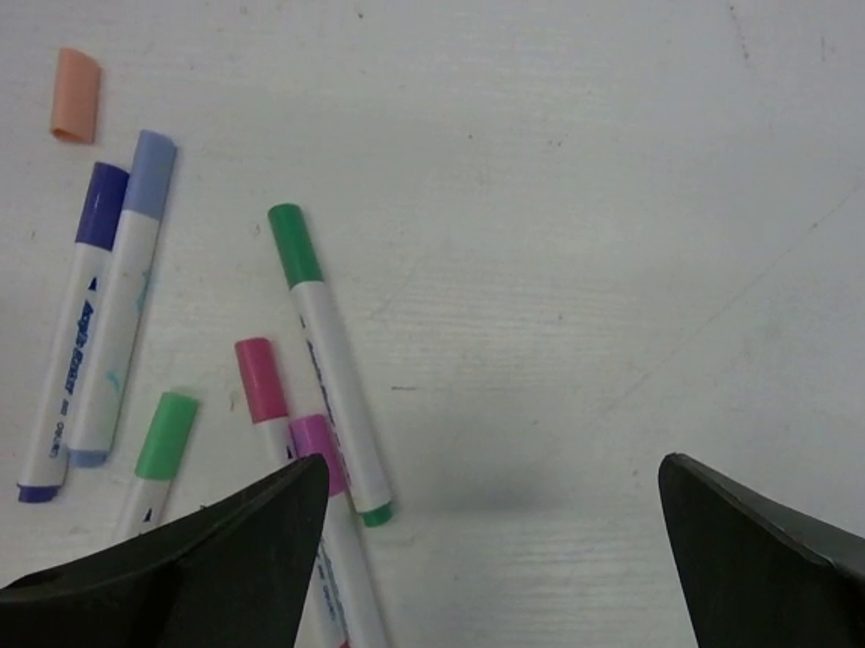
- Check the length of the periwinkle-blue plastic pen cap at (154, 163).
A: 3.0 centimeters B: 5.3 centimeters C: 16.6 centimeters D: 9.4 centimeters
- A
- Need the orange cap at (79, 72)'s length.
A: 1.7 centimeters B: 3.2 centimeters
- B
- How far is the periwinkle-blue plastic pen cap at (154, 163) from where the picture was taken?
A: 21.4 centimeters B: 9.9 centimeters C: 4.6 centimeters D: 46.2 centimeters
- A
